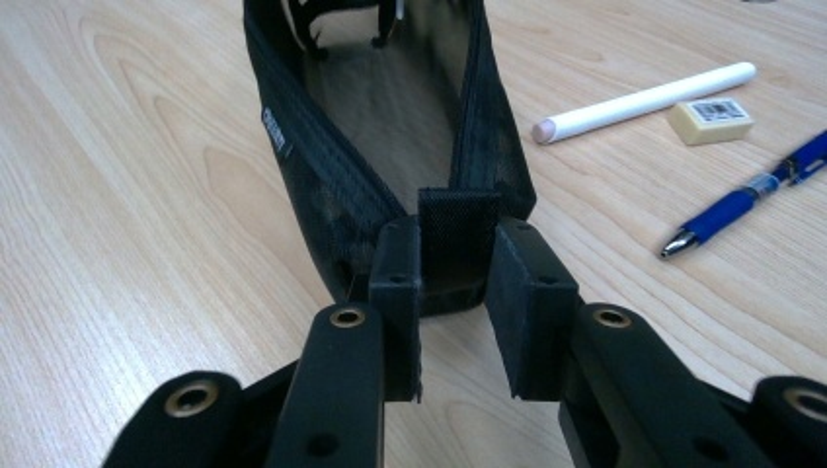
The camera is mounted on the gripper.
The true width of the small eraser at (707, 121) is 22 mm.
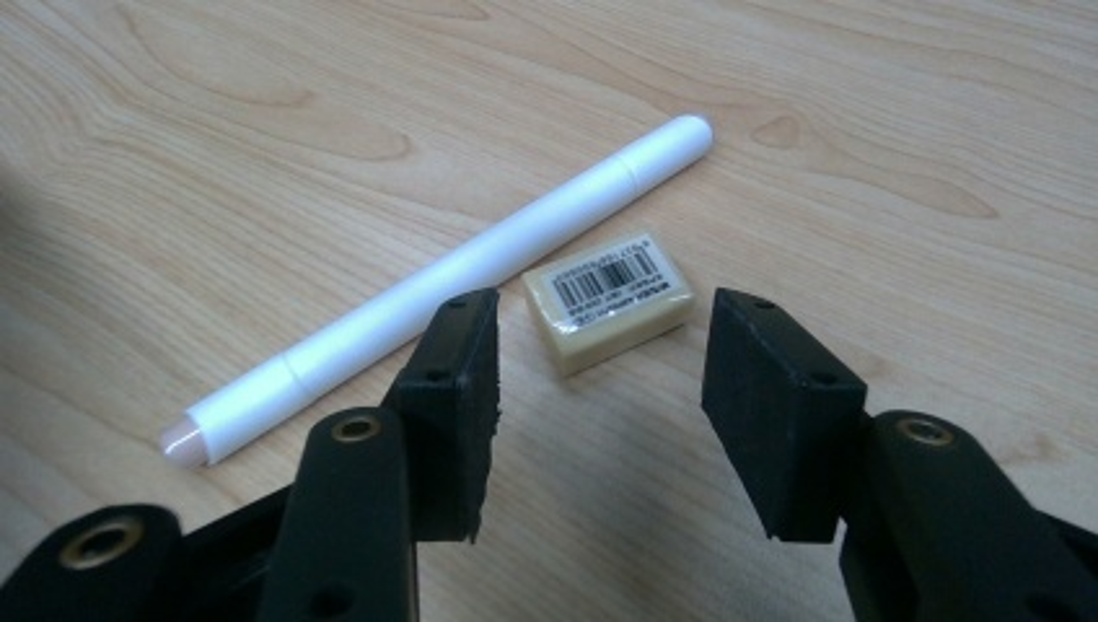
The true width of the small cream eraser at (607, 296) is 23 mm.
